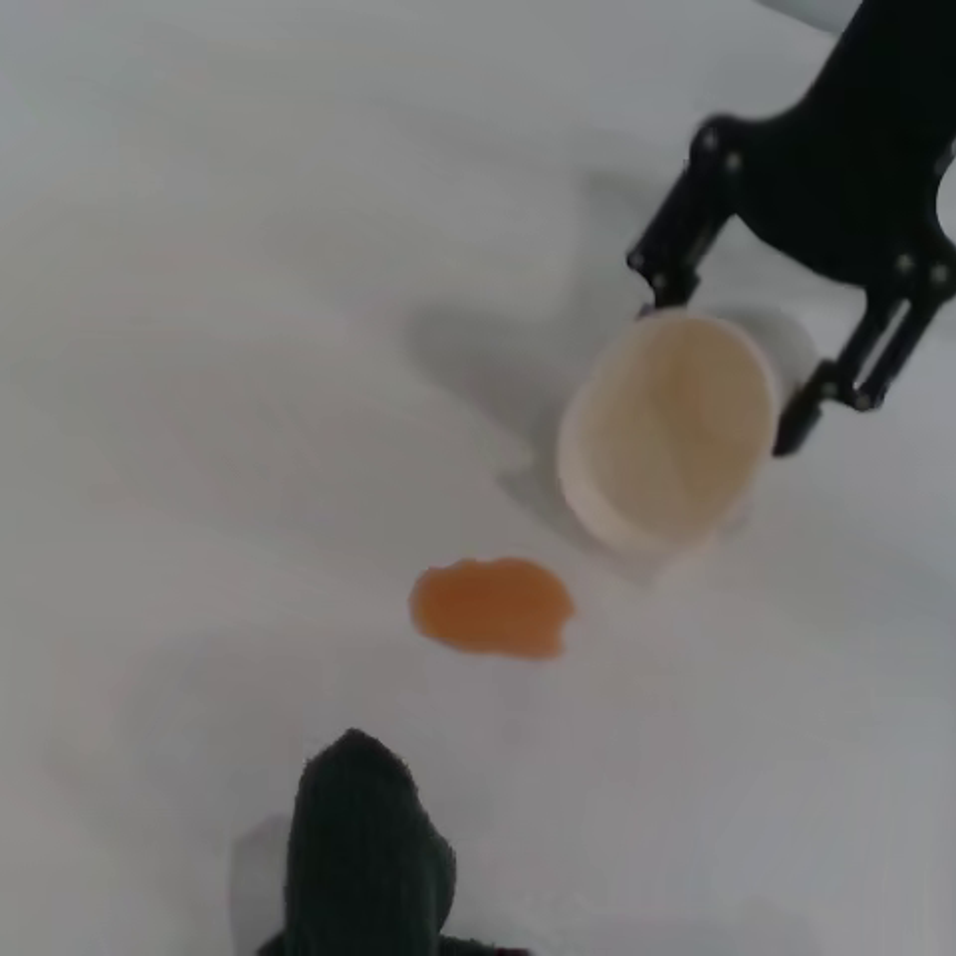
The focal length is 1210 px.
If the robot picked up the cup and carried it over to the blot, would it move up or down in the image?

Down

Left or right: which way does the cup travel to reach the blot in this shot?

Left

